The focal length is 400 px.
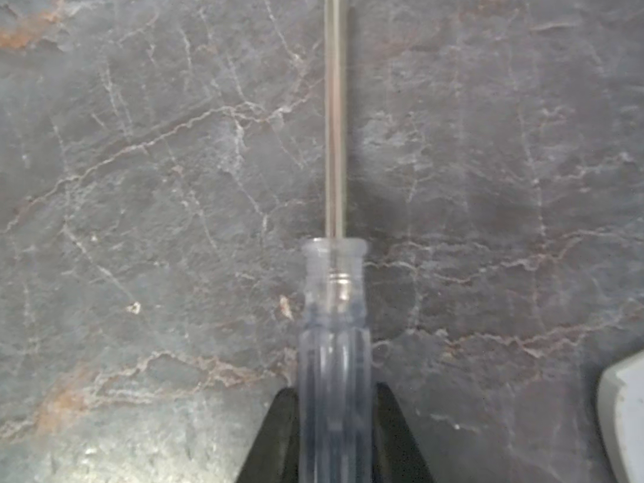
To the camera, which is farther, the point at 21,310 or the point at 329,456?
the point at 21,310

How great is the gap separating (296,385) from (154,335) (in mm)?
40

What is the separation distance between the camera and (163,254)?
0.359 ft

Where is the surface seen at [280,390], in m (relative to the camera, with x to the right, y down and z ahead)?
(-0.010, 0.034, 0.106)

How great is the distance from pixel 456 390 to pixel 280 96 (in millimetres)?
83

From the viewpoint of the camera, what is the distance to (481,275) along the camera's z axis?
0.10 m

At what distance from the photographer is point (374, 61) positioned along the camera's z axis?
101 mm

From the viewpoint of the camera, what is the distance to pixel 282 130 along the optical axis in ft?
0.34

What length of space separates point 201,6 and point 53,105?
50 millimetres

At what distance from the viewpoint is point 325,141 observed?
4.06 inches

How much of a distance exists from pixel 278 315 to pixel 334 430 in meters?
0.03

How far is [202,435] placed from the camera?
0.11m

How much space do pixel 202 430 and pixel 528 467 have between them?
81mm

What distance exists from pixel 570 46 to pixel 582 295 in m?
0.06

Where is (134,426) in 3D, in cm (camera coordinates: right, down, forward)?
(-4.8, 4.4, 11.1)

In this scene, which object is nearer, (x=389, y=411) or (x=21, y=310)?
(x=389, y=411)

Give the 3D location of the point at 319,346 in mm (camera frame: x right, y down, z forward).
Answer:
(0, 21, 92)

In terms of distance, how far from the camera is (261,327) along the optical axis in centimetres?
10.7

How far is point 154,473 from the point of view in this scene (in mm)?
111

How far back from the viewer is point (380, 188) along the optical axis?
0.334 ft
